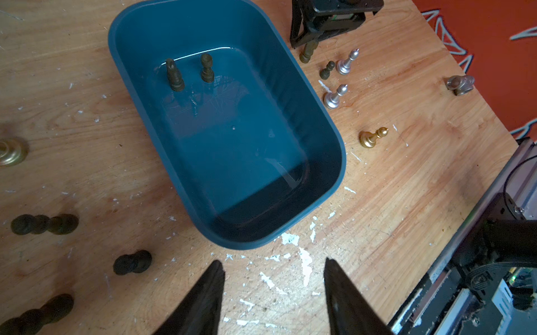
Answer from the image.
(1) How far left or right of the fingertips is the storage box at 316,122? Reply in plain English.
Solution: 52 mm to the right.
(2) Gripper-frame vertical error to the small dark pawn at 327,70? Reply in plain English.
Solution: In the gripper's own frame, the vertical correction needed to align with the small dark pawn at 327,70 is 76 mm up.
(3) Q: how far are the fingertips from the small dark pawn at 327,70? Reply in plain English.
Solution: About 284 mm from the small dark pawn at 327,70.
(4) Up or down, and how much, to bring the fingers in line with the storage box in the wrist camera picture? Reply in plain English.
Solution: A correction of 29 mm up.
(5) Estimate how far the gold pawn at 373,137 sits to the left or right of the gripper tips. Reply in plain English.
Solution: 151 mm to the right, more or less.
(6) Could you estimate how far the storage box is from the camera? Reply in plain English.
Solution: That's 216 mm.
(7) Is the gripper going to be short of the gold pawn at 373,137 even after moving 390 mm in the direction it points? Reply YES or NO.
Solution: NO
